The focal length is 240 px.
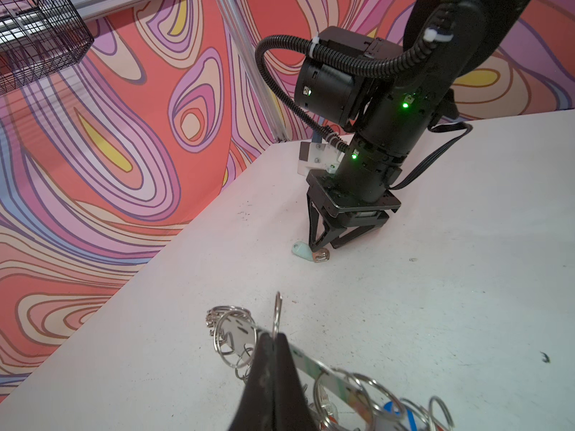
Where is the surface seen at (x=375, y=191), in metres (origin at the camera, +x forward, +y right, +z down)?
(0.271, 0.094, -0.025)

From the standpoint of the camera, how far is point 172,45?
0.58m

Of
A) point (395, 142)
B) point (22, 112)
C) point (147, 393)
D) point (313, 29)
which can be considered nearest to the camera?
point (395, 142)

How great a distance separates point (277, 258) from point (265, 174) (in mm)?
308

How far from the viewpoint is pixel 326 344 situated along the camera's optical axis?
0.27 meters

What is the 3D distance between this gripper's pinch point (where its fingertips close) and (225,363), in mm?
244

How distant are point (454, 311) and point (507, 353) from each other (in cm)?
4.3

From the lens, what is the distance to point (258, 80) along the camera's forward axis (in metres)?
0.75

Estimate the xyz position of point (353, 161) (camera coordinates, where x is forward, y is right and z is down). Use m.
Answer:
(0.263, 0.069, -0.055)

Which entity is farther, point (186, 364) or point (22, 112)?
point (22, 112)

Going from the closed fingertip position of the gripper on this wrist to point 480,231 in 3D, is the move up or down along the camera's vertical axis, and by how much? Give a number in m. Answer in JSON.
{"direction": "up", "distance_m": 0.032}

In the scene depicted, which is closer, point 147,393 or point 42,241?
point 147,393

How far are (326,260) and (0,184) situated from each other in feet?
1.96

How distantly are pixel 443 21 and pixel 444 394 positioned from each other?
0.858ft

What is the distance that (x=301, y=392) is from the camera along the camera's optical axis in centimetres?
6.8

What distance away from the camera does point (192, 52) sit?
2.039 ft

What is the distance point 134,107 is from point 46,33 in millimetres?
176

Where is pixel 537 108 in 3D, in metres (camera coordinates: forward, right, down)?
(0.452, 0.436, -0.176)

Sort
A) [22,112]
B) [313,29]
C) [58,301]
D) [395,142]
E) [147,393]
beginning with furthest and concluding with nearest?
[313,29], [58,301], [22,112], [147,393], [395,142]

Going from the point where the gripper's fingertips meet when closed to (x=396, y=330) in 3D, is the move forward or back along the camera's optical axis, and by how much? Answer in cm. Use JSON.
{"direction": "forward", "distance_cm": 15.6}

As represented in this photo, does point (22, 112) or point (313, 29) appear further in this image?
point (313, 29)

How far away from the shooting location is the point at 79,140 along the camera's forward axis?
0.48 metres

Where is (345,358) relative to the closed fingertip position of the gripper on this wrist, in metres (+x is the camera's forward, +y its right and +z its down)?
(0.155, 0.064, 0.086)

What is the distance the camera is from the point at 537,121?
15.25 inches

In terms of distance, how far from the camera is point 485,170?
359mm

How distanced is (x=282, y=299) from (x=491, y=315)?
0.21 meters

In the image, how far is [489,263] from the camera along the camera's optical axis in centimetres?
26.6
